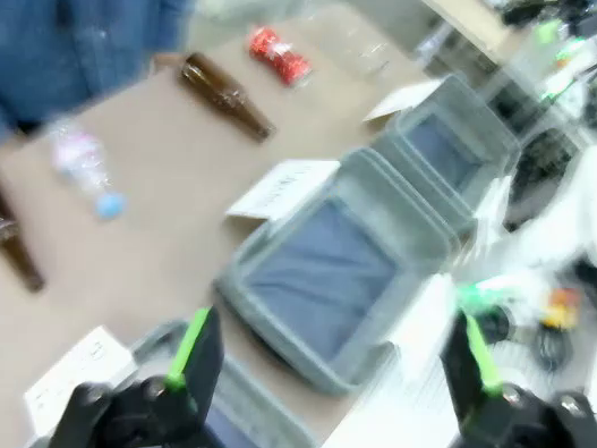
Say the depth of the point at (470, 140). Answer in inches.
33.4 inches
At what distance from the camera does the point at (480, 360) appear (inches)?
4.1 inches
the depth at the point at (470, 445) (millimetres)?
73 millimetres
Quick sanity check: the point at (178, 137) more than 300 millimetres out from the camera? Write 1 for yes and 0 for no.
1
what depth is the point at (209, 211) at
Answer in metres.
0.598 metres
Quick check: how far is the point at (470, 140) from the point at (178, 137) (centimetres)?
61.7 centimetres
